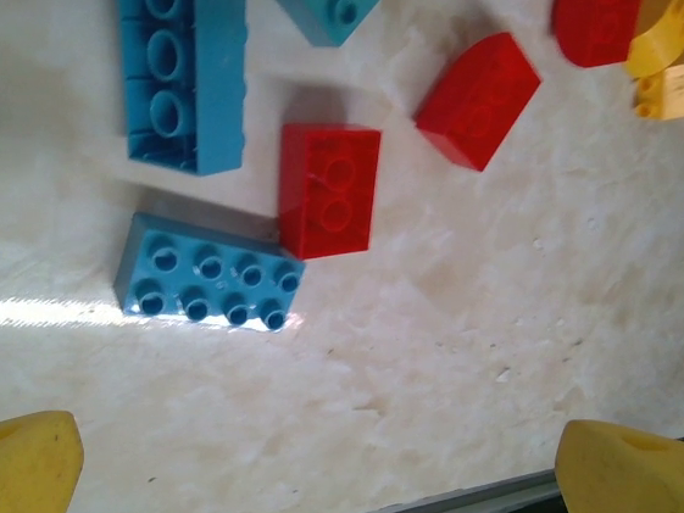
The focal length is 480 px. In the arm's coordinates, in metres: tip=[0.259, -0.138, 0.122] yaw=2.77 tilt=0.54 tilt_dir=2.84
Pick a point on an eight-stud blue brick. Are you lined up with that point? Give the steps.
Eight-stud blue brick: pixel (209, 274)
Spot straight below the gripper: (185, 271)
Error right in the picture ≈ 0.007 m
Error up in the picture ≈ -0.002 m
Picture right, in the arm's axes = (cos(yaw), sin(yaw)) = (cos(2.77), sin(2.77)) = (-0.932, 0.363)
Picture up, in the arm's axes = (-sin(yaw), cos(yaw)) = (-0.363, -0.932)
Move = error right * picture right + error up * picture up = 0.007 * (-0.932, 0.363) + (-0.002) * (-0.363, -0.932) = (-0.006, 0.004) m
New position = tip + move = (0.259, -0.138) + (-0.006, 0.004) = (0.253, -0.134) m
Length of the move = sqrt((-0.006)^2 + 0.004^2) = 0.007 m
Lined up (within 0.02 m)? 0.007 < 0.02, so yes
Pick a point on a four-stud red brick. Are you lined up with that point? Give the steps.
Four-stud red brick: pixel (327, 190)
Spot straight below the gripper: (185, 271)
Error right in the picture ≈ 0.055 m
Error up in the picture ≈ 0.022 m
Picture right, in the arm's axes = (cos(yaw), sin(yaw)) = (cos(2.77), sin(2.77)) = (-0.932, 0.363)
Picture up, in the arm's axes = (-sin(yaw), cos(yaw)) = (-0.363, -0.932)
Move = error right * picture right + error up * picture up = 0.055 * (-0.932, 0.363) + 0.022 * (-0.363, -0.932) = (-0.059, -0.001) m
New position = tip + move = (0.259, -0.138) + (-0.059, -0.001) = (0.200, -0.139) m
Length of the move = sqrt((-0.059)^2 + (-0.001)^2) = 0.059 m
Lined up (within 0.02 m)? 0.059 >= 0.02, so no
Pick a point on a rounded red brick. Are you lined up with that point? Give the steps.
Rounded red brick: pixel (477, 98)
Spot straight below the gripper: (185, 271)
Error right in the picture ≈ 0.122 m
Error up in the picture ≈ 0.052 m
Picture right, in the arm's axes = (cos(yaw), sin(yaw)) = (cos(2.77), sin(2.77)) = (-0.932, 0.363)
Picture up, in the arm's axes = (-sin(yaw), cos(yaw)) = (-0.363, -0.932)
Move = error right * picture right + error up * picture up = 0.122 * (-0.932, 0.363) + 0.052 * (-0.363, -0.932) = (-0.133, -0.004) m
New position = tip + move = (0.259, -0.138) + (-0.133, -0.004) = (0.126, -0.142) m
Length of the move = sqrt((-0.133)^2 + (-0.004)^2) = 0.133 m
Lined up (within 0.02 m)? 0.133 >= 0.02, so no
